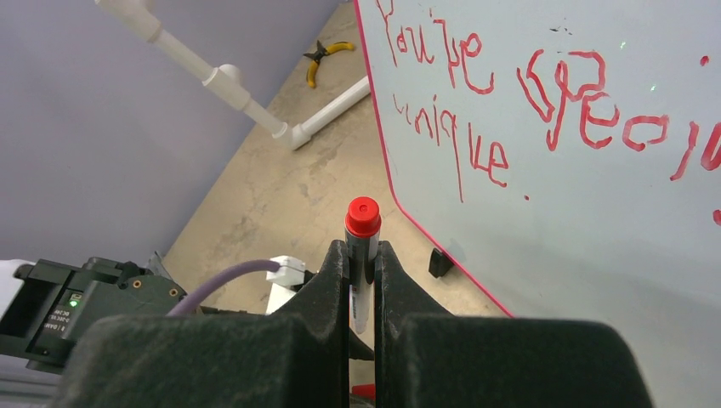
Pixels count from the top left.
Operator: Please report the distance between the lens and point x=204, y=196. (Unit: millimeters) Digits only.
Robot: 802
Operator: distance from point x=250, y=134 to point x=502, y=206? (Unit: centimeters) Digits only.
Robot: 66.8
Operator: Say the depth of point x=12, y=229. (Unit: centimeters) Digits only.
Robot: 61.2
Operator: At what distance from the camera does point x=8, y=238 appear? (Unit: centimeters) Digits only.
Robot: 61.2
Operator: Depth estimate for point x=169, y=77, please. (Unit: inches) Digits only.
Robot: 27.6
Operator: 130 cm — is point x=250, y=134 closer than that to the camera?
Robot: yes
